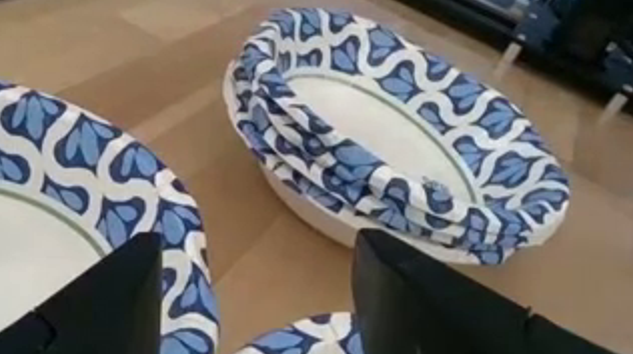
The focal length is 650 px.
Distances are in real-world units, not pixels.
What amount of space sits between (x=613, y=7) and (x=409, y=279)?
666 millimetres

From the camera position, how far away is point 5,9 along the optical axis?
0.405m

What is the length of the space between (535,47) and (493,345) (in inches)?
26.71

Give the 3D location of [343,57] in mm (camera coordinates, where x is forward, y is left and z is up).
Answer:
(380, -14, 69)

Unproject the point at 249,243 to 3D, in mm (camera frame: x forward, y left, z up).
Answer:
(318, 34, -32)

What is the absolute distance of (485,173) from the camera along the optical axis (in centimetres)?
36.9

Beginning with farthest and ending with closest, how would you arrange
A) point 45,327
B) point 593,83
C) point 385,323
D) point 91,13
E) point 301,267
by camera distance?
point 593,83, point 91,13, point 301,267, point 385,323, point 45,327

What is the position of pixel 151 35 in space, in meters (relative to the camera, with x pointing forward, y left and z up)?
(0.456, 0.120, 0.103)

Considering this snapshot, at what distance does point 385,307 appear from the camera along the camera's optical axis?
0.304 feet

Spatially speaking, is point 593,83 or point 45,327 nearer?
point 45,327

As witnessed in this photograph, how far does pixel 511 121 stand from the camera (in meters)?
0.380

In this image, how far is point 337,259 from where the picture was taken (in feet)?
1.101

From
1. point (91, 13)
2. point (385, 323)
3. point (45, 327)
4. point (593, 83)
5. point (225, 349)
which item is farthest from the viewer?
point (593, 83)

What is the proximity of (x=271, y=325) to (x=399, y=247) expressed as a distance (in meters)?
0.193

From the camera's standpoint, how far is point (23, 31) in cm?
39.0

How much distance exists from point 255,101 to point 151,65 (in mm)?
158

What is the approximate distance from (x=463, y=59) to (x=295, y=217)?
37.7cm

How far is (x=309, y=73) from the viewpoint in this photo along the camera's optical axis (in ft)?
1.211

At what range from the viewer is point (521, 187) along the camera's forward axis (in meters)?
0.353

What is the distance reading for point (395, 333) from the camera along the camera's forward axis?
0.090 meters

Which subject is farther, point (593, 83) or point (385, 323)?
point (593, 83)

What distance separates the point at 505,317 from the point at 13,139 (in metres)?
0.233

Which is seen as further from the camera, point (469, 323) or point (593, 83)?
point (593, 83)
